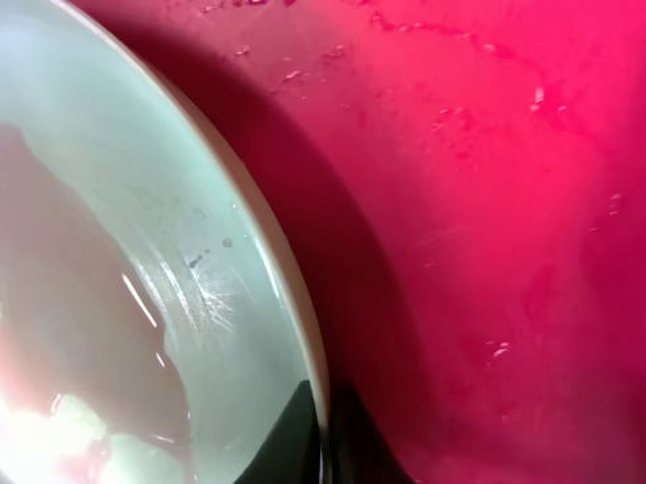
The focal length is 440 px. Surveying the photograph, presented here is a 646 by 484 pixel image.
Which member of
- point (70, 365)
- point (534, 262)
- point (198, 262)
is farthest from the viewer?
point (70, 365)

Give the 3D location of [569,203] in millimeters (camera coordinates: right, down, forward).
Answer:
(40, -6, 70)

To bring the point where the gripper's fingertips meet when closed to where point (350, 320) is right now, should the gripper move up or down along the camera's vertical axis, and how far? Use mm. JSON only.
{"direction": "up", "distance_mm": 18}

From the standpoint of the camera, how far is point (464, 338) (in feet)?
0.272

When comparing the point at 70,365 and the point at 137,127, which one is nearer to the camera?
the point at 137,127

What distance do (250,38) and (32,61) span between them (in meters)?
0.056

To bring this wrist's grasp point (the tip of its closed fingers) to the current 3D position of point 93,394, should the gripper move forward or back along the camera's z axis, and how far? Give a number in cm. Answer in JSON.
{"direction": "forward", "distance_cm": 3.2}

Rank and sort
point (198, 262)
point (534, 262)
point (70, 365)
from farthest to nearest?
point (70, 365)
point (198, 262)
point (534, 262)

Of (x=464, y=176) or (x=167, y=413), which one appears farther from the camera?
(x=167, y=413)

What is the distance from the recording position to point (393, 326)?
88 millimetres

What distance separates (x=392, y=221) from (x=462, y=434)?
0.047 meters

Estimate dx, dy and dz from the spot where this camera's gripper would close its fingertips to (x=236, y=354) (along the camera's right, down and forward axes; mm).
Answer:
(-21, -8, 9)

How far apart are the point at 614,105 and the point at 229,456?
4.46 inches

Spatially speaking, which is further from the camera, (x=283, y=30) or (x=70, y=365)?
(x=70, y=365)

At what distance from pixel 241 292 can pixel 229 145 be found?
32 millimetres

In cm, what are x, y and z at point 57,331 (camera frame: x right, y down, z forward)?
(-7.6, 2.6, 12.5)

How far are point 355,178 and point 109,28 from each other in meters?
0.062

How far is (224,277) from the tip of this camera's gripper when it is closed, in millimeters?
35

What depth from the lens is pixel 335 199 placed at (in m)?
0.085

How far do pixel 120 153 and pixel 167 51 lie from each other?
26mm

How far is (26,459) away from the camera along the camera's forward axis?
0.145m

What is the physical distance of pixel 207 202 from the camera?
93mm

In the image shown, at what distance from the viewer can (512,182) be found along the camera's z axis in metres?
0.072

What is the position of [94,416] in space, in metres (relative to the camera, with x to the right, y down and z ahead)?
(-0.068, 0.052, 0.129)

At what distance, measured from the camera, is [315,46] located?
7.8 cm

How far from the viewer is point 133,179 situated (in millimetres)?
100

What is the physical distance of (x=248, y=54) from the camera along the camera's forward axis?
3.25 inches
